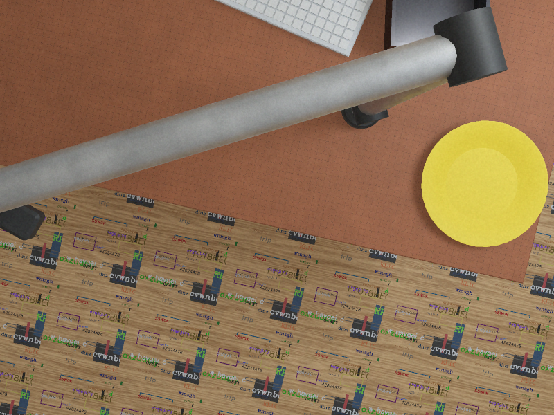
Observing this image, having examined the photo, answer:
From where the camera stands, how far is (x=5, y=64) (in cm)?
131.5

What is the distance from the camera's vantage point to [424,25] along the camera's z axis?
129.7 cm

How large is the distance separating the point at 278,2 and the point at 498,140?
1.608 ft

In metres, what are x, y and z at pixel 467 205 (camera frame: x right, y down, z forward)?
(0.366, -0.005, 1.317)

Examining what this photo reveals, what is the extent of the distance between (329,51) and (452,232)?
16.37 inches

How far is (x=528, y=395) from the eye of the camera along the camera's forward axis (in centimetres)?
206.4

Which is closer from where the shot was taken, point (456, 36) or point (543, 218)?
point (456, 36)

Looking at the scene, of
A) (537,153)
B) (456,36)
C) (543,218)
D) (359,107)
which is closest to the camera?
(456,36)

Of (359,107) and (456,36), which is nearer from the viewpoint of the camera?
(456,36)

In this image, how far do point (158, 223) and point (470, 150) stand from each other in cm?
104.0

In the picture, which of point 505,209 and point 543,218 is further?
point 543,218

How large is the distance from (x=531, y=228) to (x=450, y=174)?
0.621 ft

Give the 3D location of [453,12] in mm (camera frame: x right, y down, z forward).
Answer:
(332, -369, 1295)

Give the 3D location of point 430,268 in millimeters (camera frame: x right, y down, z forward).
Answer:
(456, 182, 2042)

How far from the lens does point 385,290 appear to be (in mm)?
2048

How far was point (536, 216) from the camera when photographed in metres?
1.297

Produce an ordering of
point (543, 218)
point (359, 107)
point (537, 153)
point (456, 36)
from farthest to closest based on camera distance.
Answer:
point (543, 218), point (537, 153), point (359, 107), point (456, 36)

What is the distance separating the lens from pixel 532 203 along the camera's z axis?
130.3 centimetres

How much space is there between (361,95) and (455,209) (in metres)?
0.700

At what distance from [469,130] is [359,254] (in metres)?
0.810

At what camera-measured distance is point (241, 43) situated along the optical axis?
130.7cm

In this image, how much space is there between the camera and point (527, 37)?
4.261 ft

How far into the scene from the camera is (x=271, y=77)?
1.310 metres
